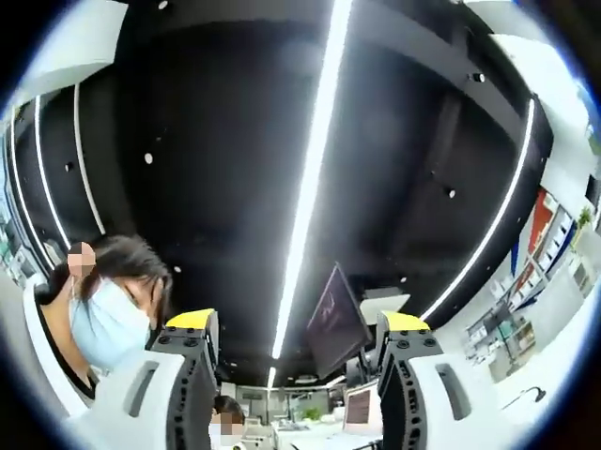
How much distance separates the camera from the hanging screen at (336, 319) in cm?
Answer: Approx. 76 cm
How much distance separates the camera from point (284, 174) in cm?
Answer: Approx. 167 cm
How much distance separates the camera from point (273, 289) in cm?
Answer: Approx. 250 cm
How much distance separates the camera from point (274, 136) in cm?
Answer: Approx. 147 cm
